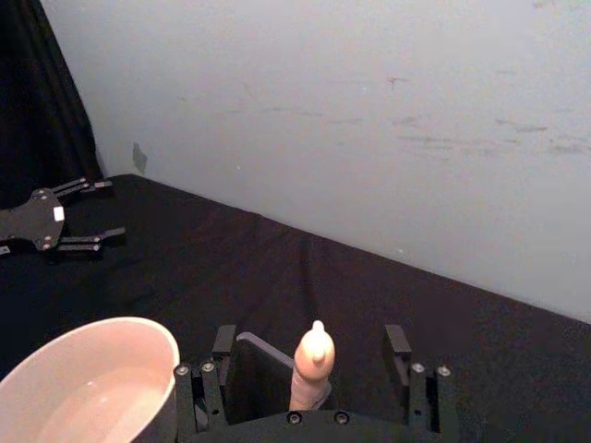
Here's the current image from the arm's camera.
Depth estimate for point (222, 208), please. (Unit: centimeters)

63.9 centimeters.

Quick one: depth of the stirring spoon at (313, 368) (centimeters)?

14.9 centimeters.

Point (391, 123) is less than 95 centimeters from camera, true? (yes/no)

Yes.

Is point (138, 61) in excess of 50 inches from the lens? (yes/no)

No.

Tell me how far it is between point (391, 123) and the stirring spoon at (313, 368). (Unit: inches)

12.3 inches.

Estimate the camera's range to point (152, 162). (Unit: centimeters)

77.0 centimeters.

